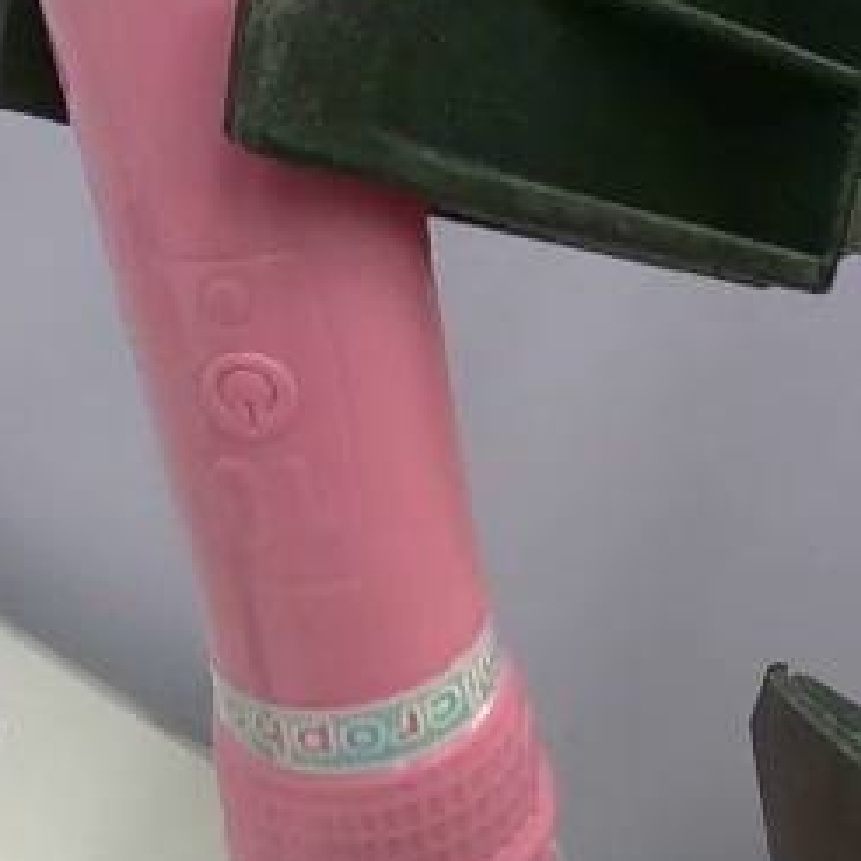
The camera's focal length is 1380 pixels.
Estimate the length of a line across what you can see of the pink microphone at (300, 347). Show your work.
Real size ≈ 3.0 cm
Edges: (147, 383), (436, 316)
Apparent size = √((436 - 147)² + (383 - 316)²) = 297 px
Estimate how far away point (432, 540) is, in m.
0.15
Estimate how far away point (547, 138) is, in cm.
13.4
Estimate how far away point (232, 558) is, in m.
0.15
